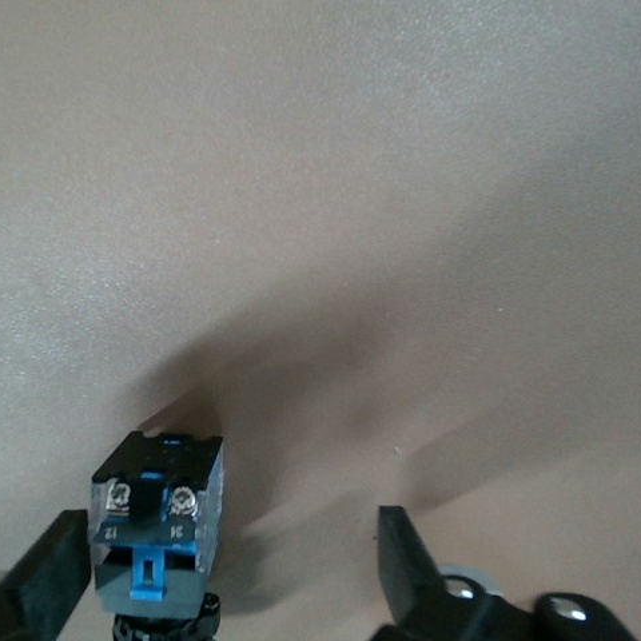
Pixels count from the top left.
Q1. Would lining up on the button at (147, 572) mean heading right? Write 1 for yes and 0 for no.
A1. 0

